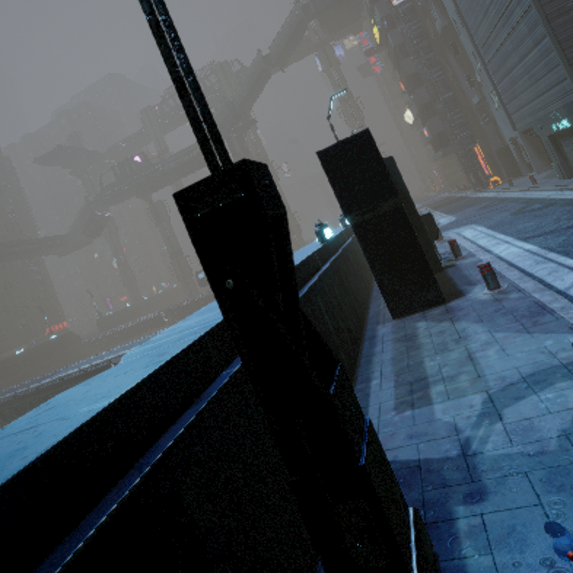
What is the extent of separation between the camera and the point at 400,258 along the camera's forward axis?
33.1 ft

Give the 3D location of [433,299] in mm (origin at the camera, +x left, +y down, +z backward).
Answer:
(-2900, 169, -10129)

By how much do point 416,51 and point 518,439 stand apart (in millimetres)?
44103

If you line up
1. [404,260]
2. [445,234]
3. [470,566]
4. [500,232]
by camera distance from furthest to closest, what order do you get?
[445,234], [500,232], [404,260], [470,566]

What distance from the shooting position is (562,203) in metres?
17.0

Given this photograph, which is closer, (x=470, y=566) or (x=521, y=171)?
(x=470, y=566)

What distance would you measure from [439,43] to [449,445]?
141 ft

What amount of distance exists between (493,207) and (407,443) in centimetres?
2114

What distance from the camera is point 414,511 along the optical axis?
375 centimetres

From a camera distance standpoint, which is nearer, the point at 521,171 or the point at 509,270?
the point at 509,270

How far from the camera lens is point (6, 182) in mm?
68708

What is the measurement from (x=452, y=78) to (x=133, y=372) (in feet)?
149

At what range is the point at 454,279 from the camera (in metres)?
12.1

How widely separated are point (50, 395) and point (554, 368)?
29.6 metres

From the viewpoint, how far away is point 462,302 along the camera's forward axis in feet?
32.2

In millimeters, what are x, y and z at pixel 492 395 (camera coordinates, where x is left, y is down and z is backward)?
(-2202, 1138, -5737)

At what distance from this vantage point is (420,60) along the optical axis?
137 ft

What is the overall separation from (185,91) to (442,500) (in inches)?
151

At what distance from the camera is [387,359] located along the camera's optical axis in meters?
8.21

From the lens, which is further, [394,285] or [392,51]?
[392,51]

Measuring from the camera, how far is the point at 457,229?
2120 centimetres

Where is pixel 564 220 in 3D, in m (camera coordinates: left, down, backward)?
(-7.45, -1.94, -13.84)

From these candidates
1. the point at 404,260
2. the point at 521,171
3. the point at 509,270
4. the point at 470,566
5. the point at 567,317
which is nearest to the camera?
the point at 470,566
